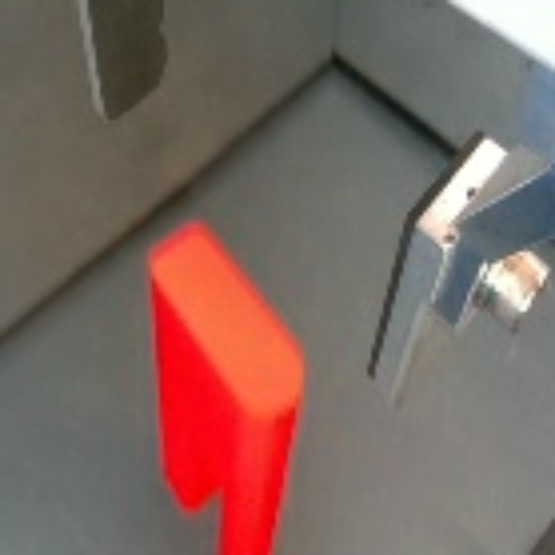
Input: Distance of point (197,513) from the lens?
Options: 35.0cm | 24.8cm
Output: 24.8cm
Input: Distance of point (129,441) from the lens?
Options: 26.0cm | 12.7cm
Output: 26.0cm
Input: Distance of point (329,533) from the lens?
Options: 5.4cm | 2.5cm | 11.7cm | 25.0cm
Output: 25.0cm
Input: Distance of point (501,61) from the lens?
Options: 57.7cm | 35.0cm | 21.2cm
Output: 35.0cm
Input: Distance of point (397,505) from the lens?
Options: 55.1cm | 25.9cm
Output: 25.9cm
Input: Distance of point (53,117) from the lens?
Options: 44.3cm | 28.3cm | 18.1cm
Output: 28.3cm
